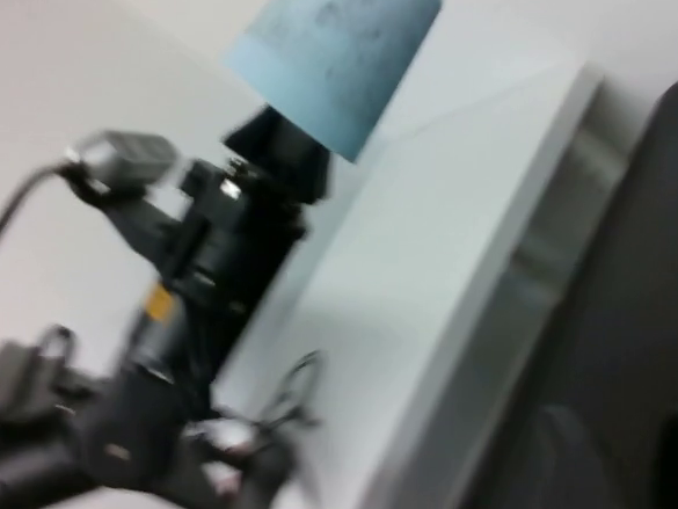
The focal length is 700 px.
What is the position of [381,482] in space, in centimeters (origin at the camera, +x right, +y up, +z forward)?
(4.4, -23.3, 71.4)

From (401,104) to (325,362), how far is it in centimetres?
44.6

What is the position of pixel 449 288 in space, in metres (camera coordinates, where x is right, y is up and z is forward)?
(0.127, -0.039, 0.807)

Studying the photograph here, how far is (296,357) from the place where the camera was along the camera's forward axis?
110.0 cm

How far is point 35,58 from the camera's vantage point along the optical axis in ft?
3.983

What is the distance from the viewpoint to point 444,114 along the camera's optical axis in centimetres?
110.3

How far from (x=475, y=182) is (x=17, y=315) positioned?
0.789 metres

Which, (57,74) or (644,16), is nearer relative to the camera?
(644,16)

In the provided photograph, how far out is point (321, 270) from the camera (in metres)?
1.236

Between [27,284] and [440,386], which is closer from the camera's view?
[440,386]

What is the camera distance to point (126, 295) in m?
1.249

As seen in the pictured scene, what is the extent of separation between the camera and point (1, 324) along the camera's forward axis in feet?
3.828

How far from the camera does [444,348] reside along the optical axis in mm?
750

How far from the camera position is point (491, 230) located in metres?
0.788

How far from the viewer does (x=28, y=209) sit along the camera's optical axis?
1.194 meters

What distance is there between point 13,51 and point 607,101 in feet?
3.136

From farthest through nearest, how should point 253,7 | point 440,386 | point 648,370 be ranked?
point 253,7
point 440,386
point 648,370

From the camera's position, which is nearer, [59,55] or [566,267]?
[566,267]

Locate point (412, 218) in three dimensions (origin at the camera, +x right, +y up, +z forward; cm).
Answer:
(10.5, 5.2, 100.8)

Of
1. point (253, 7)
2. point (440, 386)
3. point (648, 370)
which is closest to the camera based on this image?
point (648, 370)

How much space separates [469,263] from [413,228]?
19.9cm

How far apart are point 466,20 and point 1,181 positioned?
807 millimetres

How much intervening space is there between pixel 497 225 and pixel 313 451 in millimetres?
347
